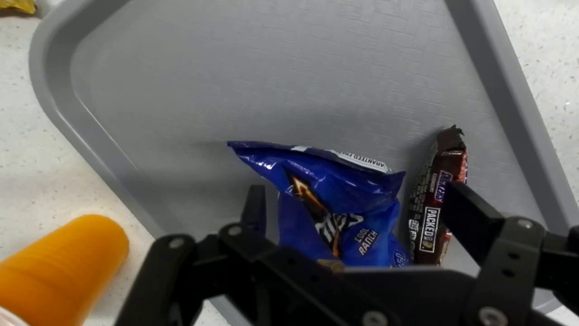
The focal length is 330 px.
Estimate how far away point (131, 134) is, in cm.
26.7
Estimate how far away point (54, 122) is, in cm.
25.0
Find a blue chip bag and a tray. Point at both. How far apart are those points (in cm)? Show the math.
Blue chip bag: at (338, 186), depth: about 19.7 cm
Tray: at (169, 77), depth: about 24.9 cm
Offset across the image: about 14.3 cm
Depth offset = 24.9 - 19.7 = 5.2 cm
Distance = sqrt(offset across the image^2 + depth offset^2) = sqrt(14.3^2 + 5.2^2) = 15.2 cm
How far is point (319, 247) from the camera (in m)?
0.201
